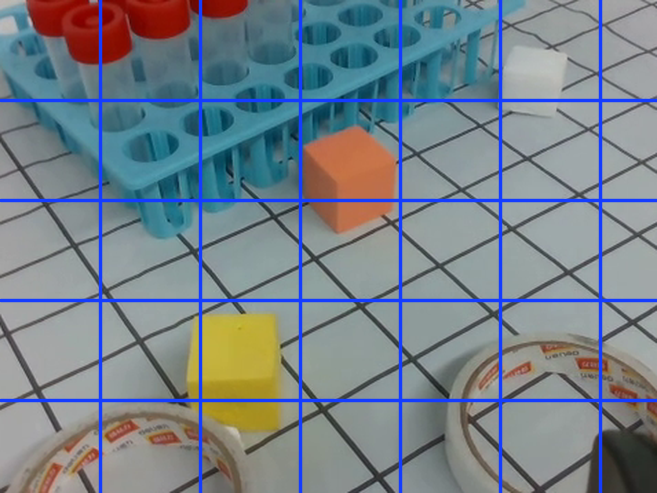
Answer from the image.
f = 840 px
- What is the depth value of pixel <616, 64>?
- 0.544 m.
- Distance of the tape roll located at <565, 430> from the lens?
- 0.338 m.
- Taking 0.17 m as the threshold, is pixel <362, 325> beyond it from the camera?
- Yep.
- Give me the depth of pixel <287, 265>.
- 0.411 m.
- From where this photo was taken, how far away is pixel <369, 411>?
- 0.346 m.
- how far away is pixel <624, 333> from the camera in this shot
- 0.374 m.
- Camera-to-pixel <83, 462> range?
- 0.326 m.
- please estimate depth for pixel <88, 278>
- 0.407 m.
